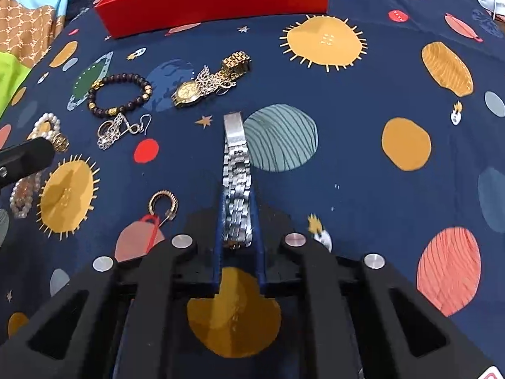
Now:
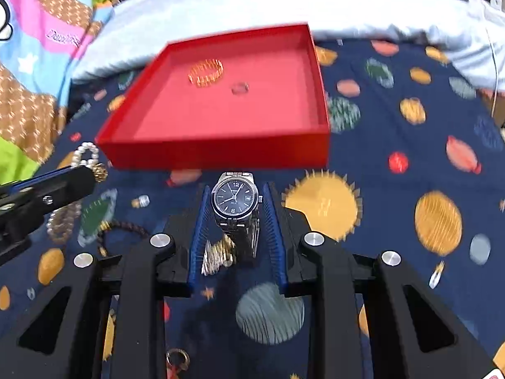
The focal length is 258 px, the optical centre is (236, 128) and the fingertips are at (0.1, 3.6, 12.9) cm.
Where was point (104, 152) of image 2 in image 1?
[102, 20]
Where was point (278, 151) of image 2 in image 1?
out of view
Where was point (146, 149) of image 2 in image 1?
[144, 4]
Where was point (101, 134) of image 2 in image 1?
[99, 3]
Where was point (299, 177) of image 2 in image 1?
[300, 20]
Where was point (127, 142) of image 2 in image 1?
out of view
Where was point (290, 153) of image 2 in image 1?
out of view
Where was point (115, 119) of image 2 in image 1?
out of view
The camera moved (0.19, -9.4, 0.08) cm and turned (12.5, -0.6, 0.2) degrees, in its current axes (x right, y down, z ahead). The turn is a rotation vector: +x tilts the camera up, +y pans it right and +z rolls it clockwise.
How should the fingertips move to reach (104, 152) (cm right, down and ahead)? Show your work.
Match in image 1: (102, 20)
Lens distortion: too large to triangulate
Depth ≈ 25.9 cm
Right of the camera ≈ -14.8 cm
Down from the camera ≈ 2.6 cm
From the fingertips = (right, down, depth) - fingertips = (-14.8, 2.6, 25.9) - (0.1, 3.6, 12.9) = (-14.9, -1.0, 13.0) cm
Between the fingers? no
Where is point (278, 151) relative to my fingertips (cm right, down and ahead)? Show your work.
Match in image 1: out of view, so can't triangulate
Depth ≈ 22.4 cm
Right of the camera = (x - centre x) * depth / focal length = (278 - 236) * 22.4 / 258 = 3.6 cm
Down from the camera = (y - centre y) * depth / focal length = (151 - 128) * 22.4 / 258 = 2.0 cm
From the fingertips = (right, down, depth) - fingertips = (3.6, 2.0, 22.4) - (0.1, 3.6, 12.9) = (3.5, -1.6, 9.5) cm
Between the fingers? no
